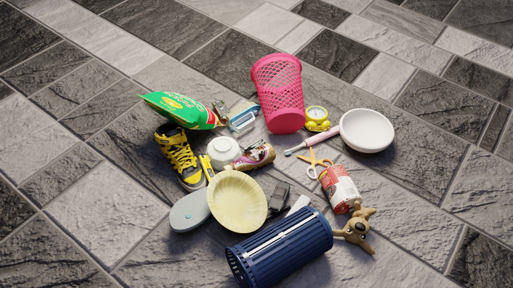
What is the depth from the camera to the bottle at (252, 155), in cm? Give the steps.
Opposite edges: (223, 169), (273, 148)
True size parallel to the image plane ≈ 16.7 cm
Size in pixels = √((273 − 223)² + (169 − 148)²) = 54 px
Focal length ≈ 370 px
Depth = focal length × true size ÷ size in pixels = 370 × 16.7 ÷ 54 = 114.4 cm
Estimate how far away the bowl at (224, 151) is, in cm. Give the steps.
Opposite edges: (211, 164), (238, 144)
True size parallel to the image plane ≈ 10.6 cm
Size in pixels = √((238 − 211)² + (164 − 144)²) = 34 px
Depth = focal length × true size ÷ size in pixels = 370 × 10.6 ÷ 34 = 115.4 cm
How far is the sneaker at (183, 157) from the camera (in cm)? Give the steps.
Opposite edges: (163, 124), (197, 190)
True size parallel to the image plane ≈ 22.2 cm
Size in pixels = √((197 − 163)² + (190 − 124)²) = 74 px
Depth = focal length × true size ÷ size in pixels = 370 × 22.2 ÷ 74 = 111.0 cm
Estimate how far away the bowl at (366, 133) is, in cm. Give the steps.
Opposite edges: (339, 130), (394, 130)
True size parallel to the image plane ≈ 18.0 cm
Size in pixels = 394 − 339 = 55 px
Depth = focal length × true size ÷ size in pixels = 370 × 18.0 ÷ 55 = 121.1 cm
